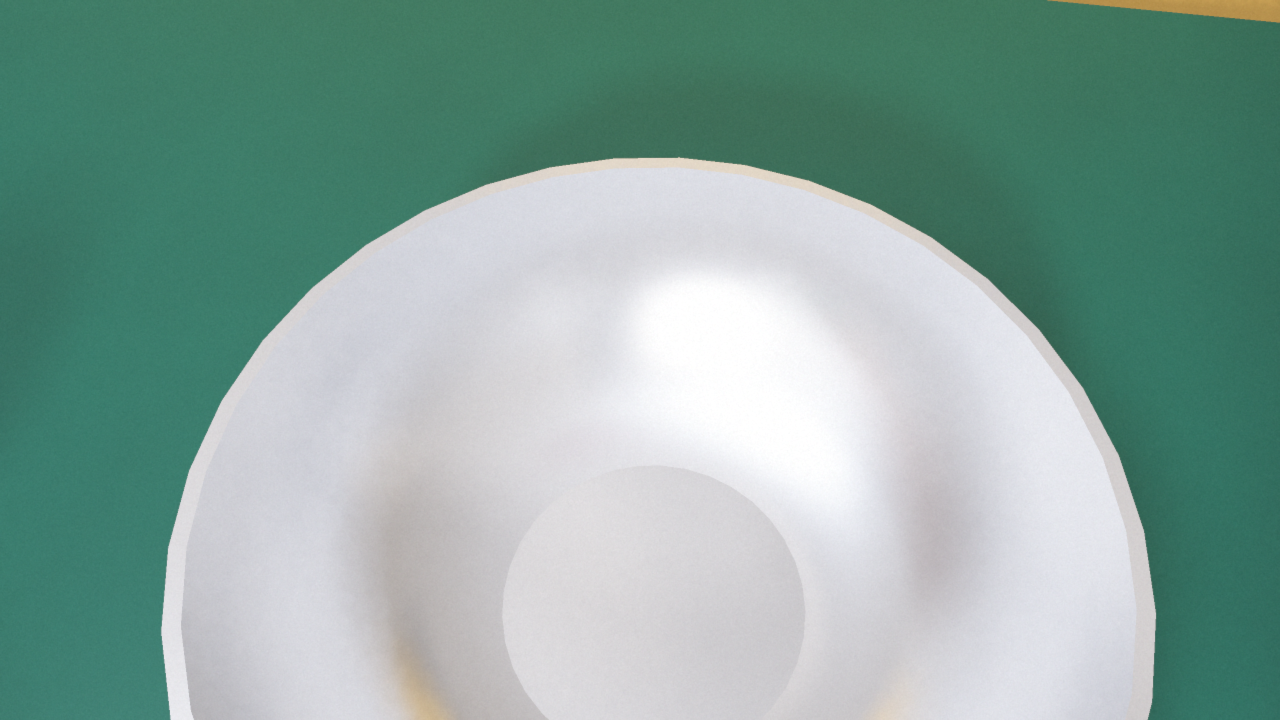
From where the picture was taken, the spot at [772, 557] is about 21.2 cm away.
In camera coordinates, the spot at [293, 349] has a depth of 18.5 cm.
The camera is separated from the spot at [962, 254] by 26.5 cm.
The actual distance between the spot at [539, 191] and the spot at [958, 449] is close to 10.5 cm.
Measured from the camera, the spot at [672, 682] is 19.7 cm away.
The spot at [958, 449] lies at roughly 19.9 cm from the camera.
